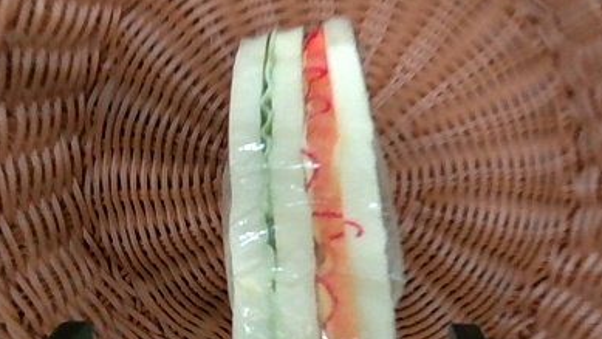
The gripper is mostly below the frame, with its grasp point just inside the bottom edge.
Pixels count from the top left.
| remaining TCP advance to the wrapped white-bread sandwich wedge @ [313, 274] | 1.4 centimeters. |
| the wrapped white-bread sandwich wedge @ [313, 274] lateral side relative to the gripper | Right. |
